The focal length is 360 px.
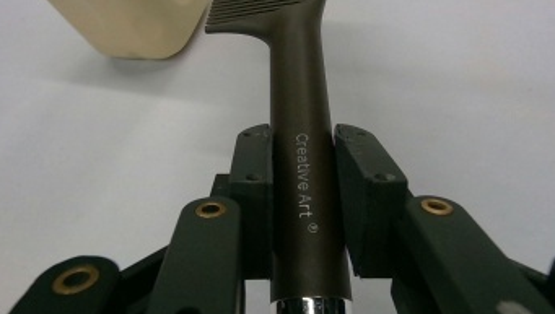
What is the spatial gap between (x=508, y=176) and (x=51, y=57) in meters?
0.342

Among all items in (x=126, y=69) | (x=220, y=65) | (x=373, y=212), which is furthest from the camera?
(x=126, y=69)

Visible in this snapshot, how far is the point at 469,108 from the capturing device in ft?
0.608

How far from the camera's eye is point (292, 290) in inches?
2.84

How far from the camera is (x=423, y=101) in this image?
19.4 centimetres

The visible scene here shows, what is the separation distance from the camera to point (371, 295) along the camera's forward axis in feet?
0.502

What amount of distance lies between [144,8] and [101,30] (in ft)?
0.140

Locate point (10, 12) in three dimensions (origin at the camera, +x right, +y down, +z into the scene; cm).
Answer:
(-26.8, -14.6, 35.5)

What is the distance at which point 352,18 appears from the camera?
23.7cm

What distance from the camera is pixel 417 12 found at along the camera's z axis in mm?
227

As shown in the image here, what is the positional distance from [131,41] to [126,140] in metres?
0.068

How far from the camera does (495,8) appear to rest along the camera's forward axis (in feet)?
0.699

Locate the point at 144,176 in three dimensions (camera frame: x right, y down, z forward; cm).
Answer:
(-8.1, 1.2, 21.5)

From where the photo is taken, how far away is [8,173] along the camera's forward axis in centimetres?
24.4

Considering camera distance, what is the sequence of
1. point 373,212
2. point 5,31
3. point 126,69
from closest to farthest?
point 373,212 < point 126,69 < point 5,31

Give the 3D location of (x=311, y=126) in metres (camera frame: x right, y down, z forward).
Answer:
(0.009, -0.008, 0.091)

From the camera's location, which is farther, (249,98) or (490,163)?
(249,98)

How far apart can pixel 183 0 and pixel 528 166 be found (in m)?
0.223

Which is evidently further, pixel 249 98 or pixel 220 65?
pixel 220 65

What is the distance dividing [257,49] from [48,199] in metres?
0.168

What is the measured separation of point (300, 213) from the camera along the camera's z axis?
0.080 m

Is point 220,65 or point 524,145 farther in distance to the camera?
point 220,65

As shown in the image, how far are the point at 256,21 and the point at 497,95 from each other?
13.9 cm
